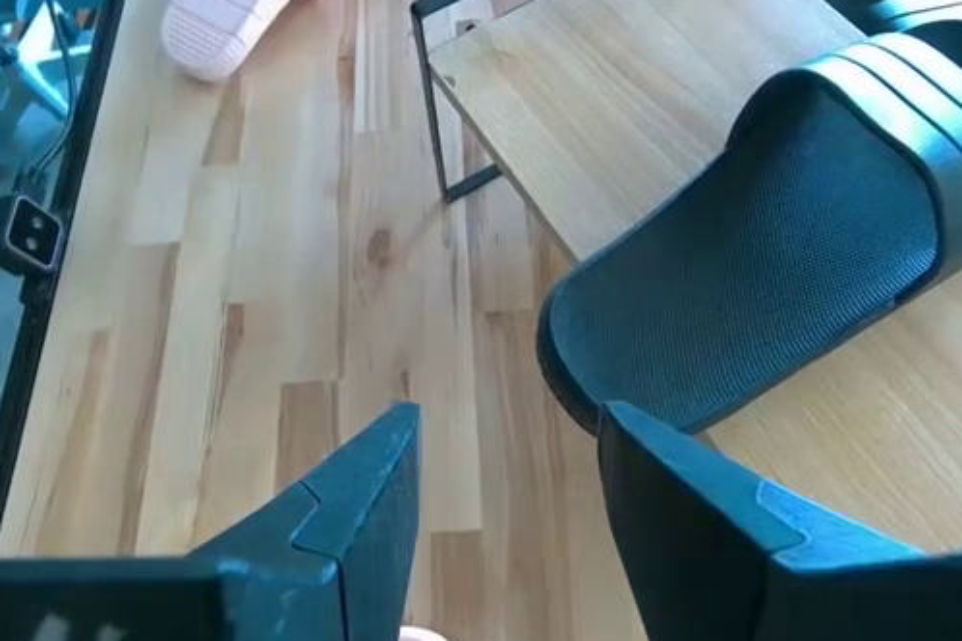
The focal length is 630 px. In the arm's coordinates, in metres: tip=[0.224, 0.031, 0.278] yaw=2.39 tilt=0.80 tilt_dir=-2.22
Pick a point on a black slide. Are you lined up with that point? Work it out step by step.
Black slide: at (877, 174)
Going straight down, the gripper lands at: (526, 558)
Gap right in the image: about 0.132 m
Gap up in the image: about 0.112 m
Image right, in the arm's axes = (cos(yaw), sin(yaw)) = (cos(2.39), sin(2.39)) = (-0.731, 0.683)
Image up, in the arm's axes = (-sin(yaw), cos(yaw)) = (-0.683, -0.731)
Move = gap right * image right + gap up * image up = 0.132 * (-0.731, 0.683) + 0.112 * (-0.683, -0.731) = (-0.173, 0.008) m
Target = tip + move = (0.224, 0.031) + (-0.173, 0.008) = (0.051, 0.039) m
Length of the move = sqrt((-0.173)^2 + 0.008^2) = 0.173 m
Lined up (within 0.02 m)? 0.173 >= 0.02, so no
